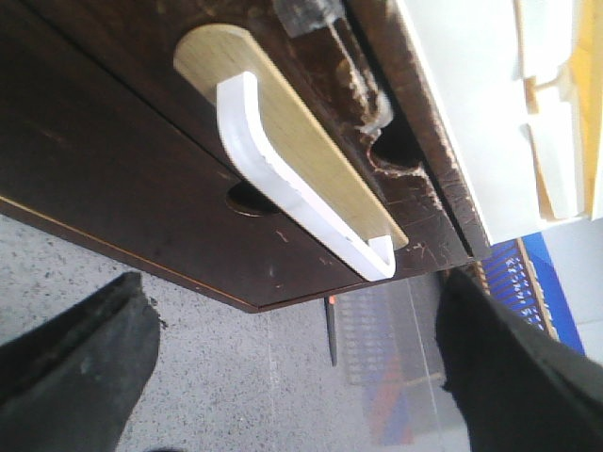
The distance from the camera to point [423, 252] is 31.9 cm.
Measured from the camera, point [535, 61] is 17.6 cm away.
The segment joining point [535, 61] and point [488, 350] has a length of 13.3 cm.
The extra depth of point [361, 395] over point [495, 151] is 37.4 cm.
